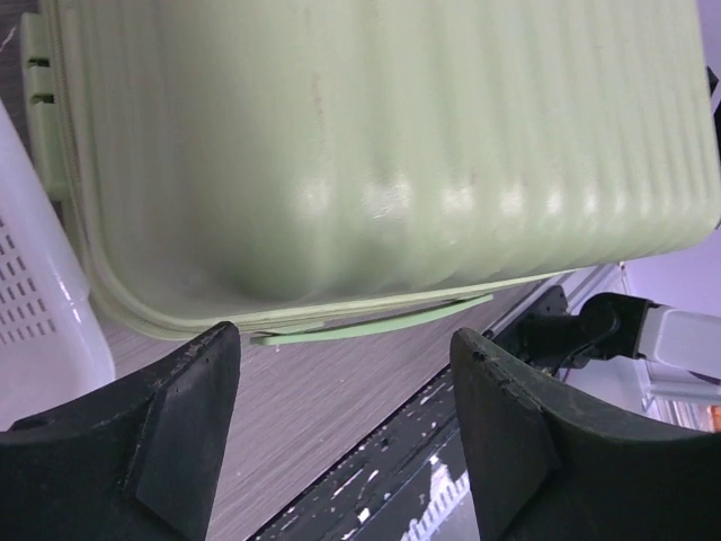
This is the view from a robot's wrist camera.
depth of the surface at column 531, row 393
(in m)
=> 0.09 metres
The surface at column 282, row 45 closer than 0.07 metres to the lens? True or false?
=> false
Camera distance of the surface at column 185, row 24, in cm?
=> 13 centimetres
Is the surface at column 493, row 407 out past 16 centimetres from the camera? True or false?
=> false
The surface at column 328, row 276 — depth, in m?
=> 0.14 metres
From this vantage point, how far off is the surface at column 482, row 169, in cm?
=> 17 centimetres
